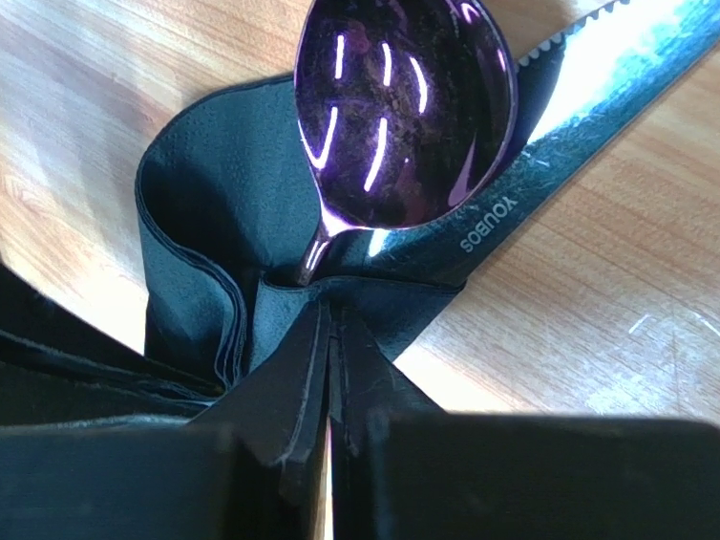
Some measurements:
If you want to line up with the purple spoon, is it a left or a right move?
right
